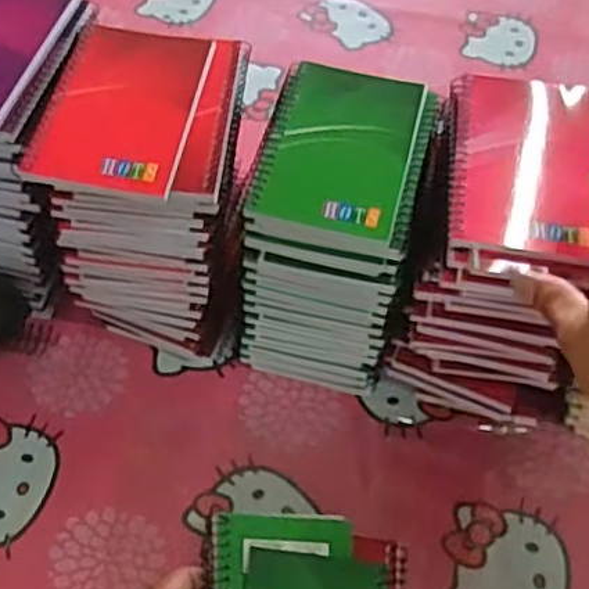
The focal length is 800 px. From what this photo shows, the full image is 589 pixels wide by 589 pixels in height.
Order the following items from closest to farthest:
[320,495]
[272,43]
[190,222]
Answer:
[190,222], [320,495], [272,43]

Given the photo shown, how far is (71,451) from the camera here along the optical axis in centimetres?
50.9

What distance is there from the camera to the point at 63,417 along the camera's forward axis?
521mm

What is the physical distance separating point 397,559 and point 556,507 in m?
0.112

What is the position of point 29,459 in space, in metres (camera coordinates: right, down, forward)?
(-0.170, 0.106, 0.506)

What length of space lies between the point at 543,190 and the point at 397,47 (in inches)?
14.50

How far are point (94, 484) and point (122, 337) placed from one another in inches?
4.34

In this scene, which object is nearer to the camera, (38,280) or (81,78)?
(81,78)

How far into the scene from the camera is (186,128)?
1.483 feet

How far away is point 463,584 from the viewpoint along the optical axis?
0.484 m

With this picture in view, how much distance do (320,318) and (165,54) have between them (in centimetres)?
18.7

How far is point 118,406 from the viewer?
1.744ft

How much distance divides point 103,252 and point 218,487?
164mm

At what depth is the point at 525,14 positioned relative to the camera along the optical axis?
81.3cm

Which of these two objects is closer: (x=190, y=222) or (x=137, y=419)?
(x=190, y=222)

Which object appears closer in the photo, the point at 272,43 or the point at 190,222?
the point at 190,222

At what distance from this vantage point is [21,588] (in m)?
0.461

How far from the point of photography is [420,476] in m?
0.519

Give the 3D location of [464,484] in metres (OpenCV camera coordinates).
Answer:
(0.108, 0.121, 0.519)

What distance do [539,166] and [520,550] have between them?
0.231 m

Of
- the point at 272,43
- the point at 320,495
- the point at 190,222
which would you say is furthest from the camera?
the point at 272,43

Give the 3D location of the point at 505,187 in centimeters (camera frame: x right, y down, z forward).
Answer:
(11.4, -5.8, 44.2)

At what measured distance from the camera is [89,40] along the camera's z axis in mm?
479
